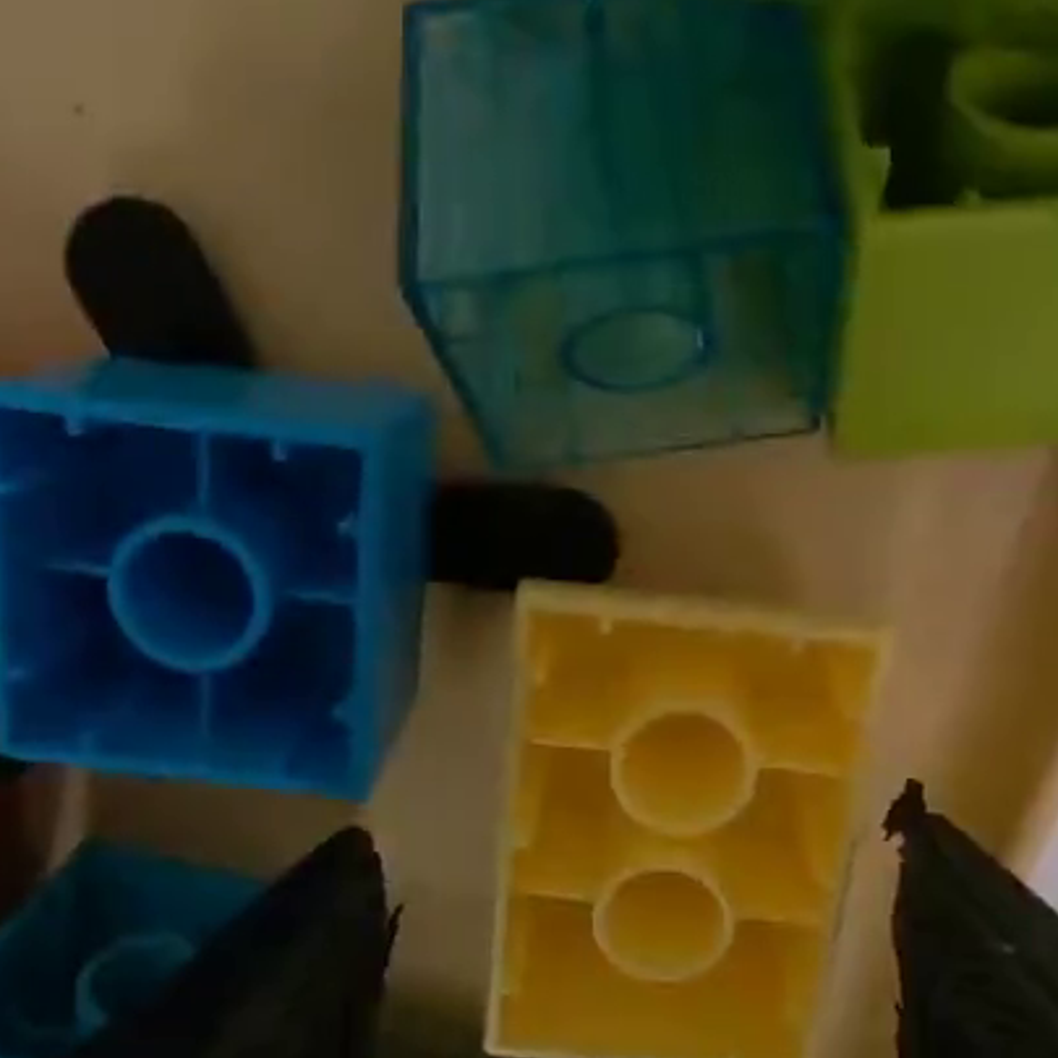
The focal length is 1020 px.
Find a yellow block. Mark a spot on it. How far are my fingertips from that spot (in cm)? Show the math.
Where the fingertips would meet: at (641, 876), depth ≈ 9.5 cm
Yellow block: at (680, 839), depth ≈ 9.4 cm
Ahead = object depth − fingertip depth = 9.4 − 9.5 = -0.1 cm
Right of the fingertips ≈ 0.4 cm
Down from the fingertips ≈ -0.4 cm
Distance = √(ahead² + right² + down²) = √((-0.1)² + 0.4² + (-0.4)²) = 0.6 cm
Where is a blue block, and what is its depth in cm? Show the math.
Location: (395, 599)
Edges: (173, 778), (212, 370)
Size in pixels = √((212 − 173)² + (778 − 370)²) = 410 px
Physical size ≈ 3.6 cm
Distance from the camera = focal length × physical size ÷ size in pixels = 1020 × 3.6 ÷ 410 = 9.0 cm
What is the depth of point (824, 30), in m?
0.076
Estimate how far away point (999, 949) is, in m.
0.069
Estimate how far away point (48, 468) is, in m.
0.084
